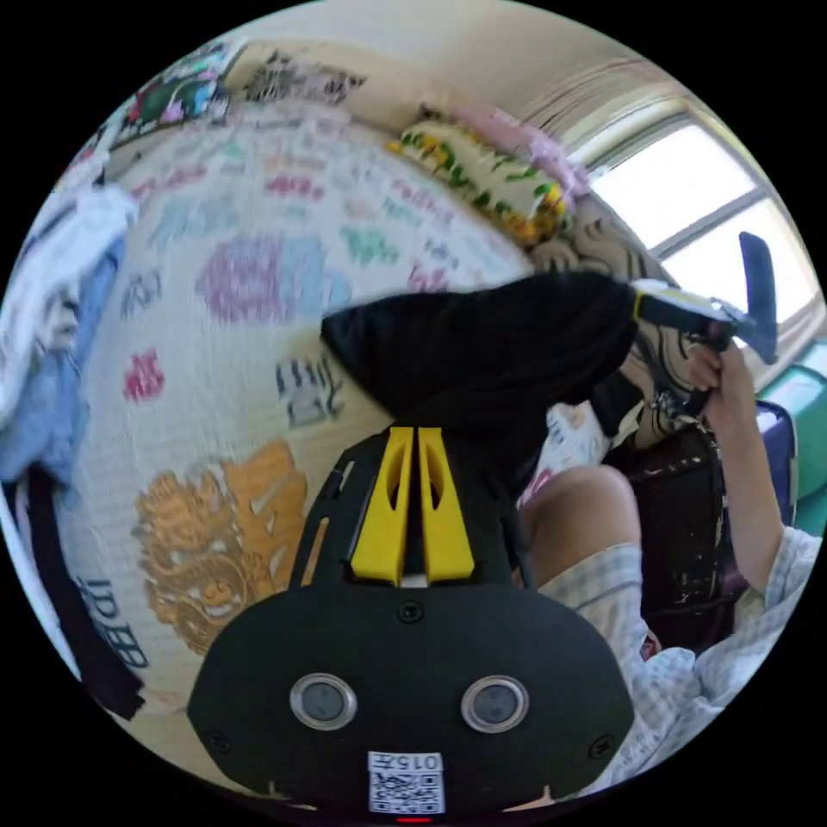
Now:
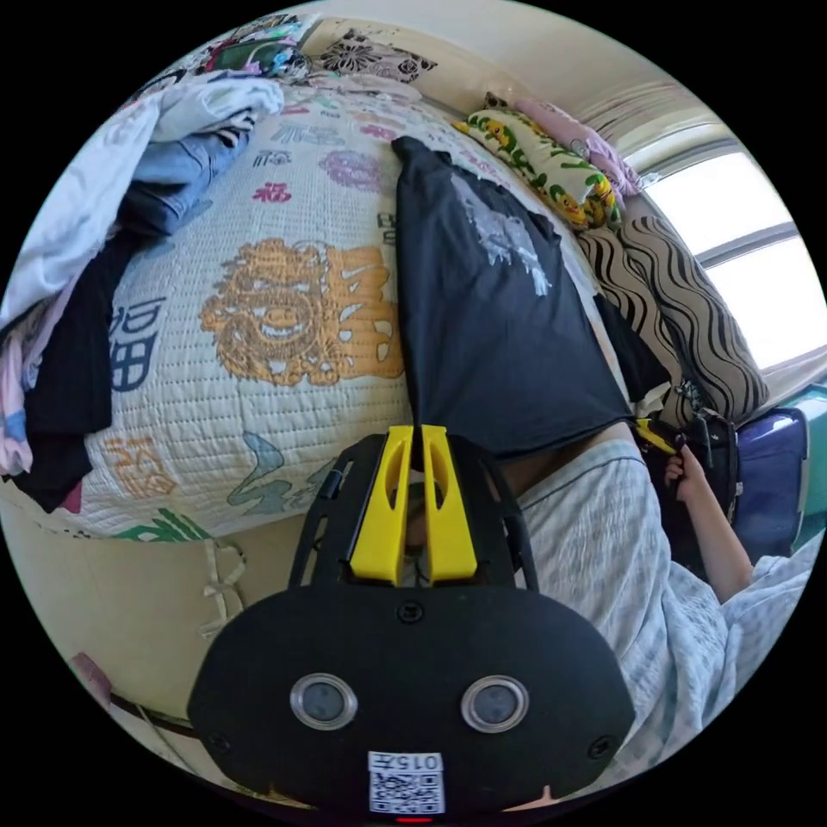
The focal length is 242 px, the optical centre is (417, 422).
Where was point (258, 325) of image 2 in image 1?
[201, 609]
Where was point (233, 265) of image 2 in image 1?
[142, 535]
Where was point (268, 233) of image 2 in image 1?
[155, 465]
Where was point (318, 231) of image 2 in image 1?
[207, 436]
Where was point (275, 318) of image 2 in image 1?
[211, 595]
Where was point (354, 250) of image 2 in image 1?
[256, 456]
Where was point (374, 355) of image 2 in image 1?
hidden
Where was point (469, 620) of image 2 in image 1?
on the gripper
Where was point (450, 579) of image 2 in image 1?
on the gripper
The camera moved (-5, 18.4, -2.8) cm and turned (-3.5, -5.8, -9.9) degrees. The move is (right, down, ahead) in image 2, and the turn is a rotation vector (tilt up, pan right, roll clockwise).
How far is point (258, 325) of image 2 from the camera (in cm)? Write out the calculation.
Match in image 1: (201, 609)
Lens distortion: too large to triangulate
Depth ≈ 16.0 cm
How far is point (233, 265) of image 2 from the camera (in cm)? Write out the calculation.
Match in image 1: (142, 535)
Lens distortion: too large to triangulate
Depth ≈ 15.2 cm
